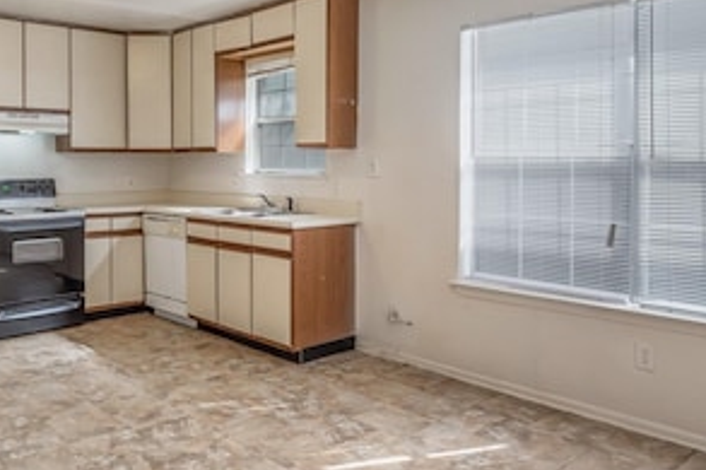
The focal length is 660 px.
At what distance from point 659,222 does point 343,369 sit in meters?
1.95

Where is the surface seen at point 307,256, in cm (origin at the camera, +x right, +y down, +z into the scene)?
(-33, 13, 436)

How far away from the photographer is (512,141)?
391cm

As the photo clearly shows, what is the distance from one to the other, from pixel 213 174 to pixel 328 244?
181cm

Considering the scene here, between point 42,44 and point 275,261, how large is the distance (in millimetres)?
2688

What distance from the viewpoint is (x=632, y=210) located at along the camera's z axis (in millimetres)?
3524

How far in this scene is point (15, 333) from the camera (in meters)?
4.70

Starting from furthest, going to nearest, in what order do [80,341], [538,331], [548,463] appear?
[80,341] > [538,331] > [548,463]

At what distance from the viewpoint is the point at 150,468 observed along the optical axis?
2829mm

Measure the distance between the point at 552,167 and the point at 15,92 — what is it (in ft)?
12.9

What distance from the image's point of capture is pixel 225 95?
5228 millimetres

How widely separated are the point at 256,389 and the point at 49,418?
44.9 inches

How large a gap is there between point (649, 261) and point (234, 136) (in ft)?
10.3

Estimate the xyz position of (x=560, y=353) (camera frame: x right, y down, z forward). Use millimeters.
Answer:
(1042, 593, 3791)

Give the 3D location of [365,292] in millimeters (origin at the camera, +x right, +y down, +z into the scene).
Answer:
(42, 373, 4655)

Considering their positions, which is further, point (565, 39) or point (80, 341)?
point (80, 341)

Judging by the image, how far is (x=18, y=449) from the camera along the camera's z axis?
2916 millimetres

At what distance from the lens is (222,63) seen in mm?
5169

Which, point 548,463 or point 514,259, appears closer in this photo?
point 548,463

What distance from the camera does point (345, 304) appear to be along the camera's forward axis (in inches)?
184

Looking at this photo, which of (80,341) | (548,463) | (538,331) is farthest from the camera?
(80,341)

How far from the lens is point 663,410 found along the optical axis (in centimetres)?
349

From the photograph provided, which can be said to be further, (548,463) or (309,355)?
(309,355)
